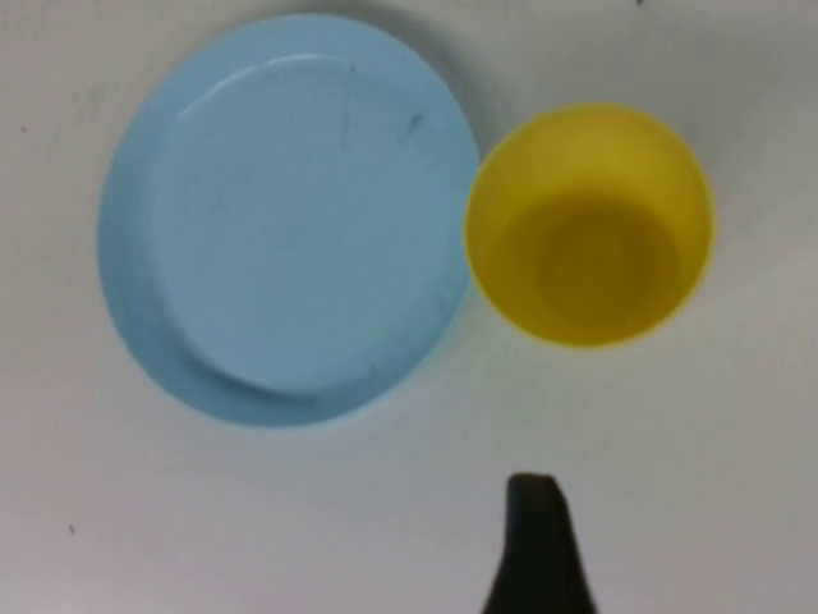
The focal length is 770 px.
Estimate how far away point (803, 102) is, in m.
0.304
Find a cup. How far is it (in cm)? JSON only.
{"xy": [589, 218], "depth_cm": 32.0}
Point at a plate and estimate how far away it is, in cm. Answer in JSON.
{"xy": [283, 262], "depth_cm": 36.1}
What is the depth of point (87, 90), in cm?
40.6
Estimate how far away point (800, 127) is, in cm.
30.4
